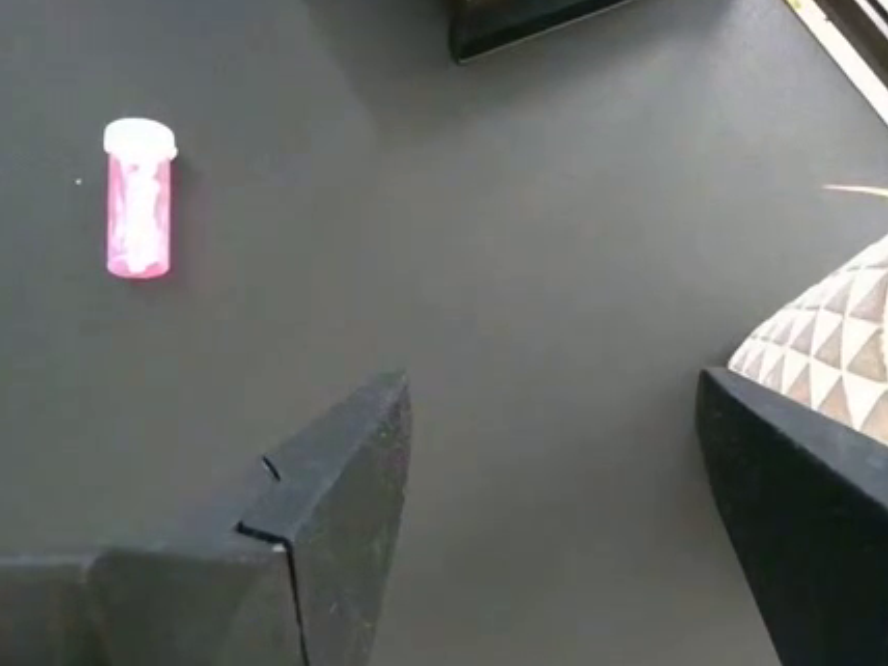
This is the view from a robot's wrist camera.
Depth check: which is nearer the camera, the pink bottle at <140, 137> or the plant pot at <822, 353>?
The plant pot
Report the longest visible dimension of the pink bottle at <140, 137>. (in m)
0.067 m
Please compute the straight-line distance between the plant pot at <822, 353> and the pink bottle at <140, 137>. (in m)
0.272 m
